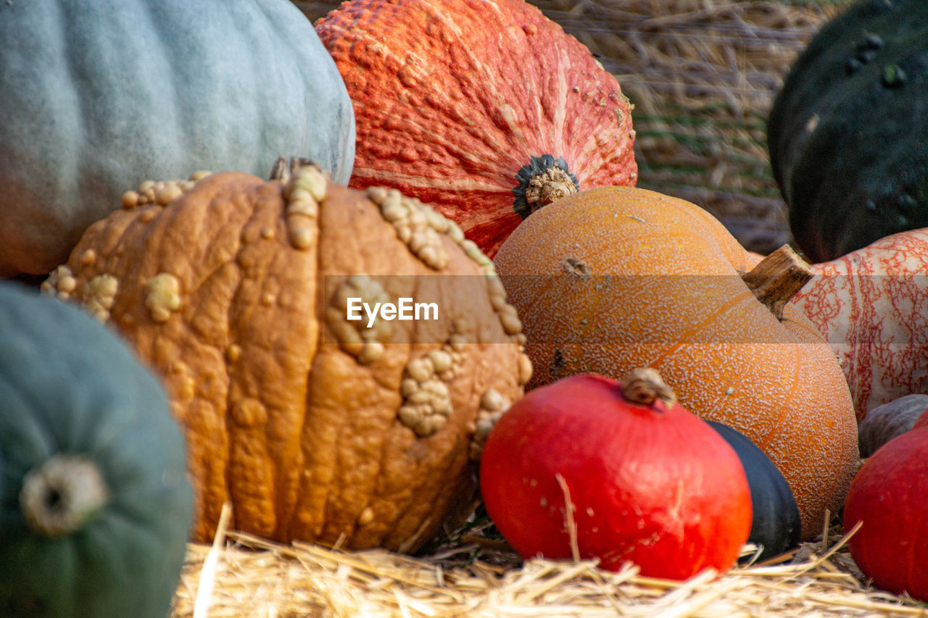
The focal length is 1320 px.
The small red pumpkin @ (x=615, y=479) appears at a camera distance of 73.9 cm.
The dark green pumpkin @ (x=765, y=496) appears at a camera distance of 85.3 cm.
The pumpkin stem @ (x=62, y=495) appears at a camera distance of 56.6 cm.
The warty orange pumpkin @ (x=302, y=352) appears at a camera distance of 78.0 cm.
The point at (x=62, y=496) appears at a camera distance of 56.6 cm.
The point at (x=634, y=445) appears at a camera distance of 74.9 cm.
